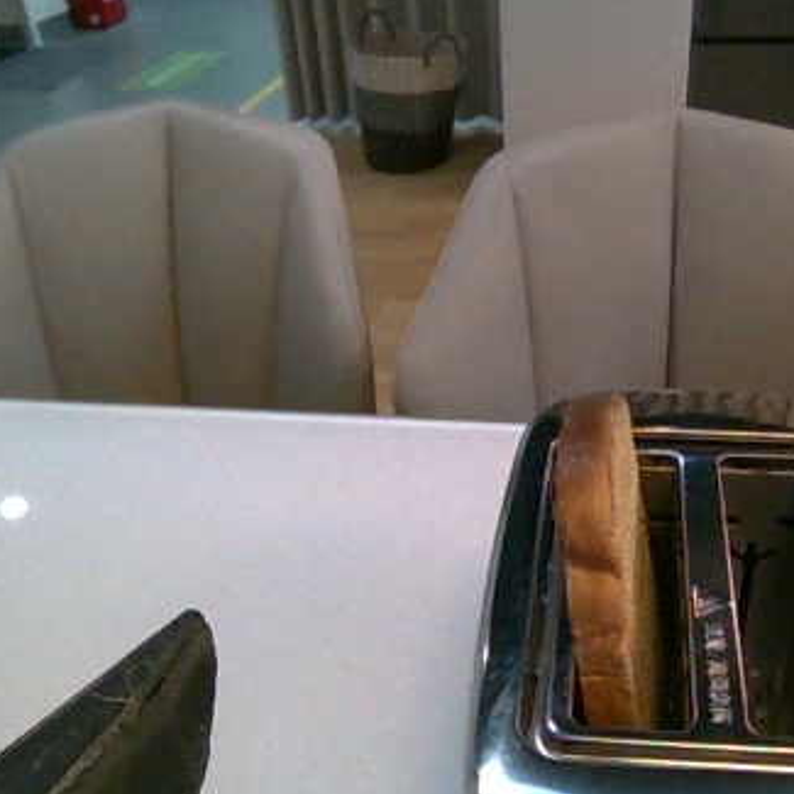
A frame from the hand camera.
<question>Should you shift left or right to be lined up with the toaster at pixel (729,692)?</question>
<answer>right</answer>
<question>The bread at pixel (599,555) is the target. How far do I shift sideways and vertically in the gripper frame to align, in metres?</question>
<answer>0.012 to the right / 0.115 down</answer>
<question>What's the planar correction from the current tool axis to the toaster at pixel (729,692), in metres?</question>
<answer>0.052 to the right / 0.147 down</answer>
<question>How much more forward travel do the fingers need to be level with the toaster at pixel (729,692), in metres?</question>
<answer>0.142</answer>
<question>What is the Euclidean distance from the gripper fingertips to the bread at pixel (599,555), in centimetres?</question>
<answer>20.3</answer>
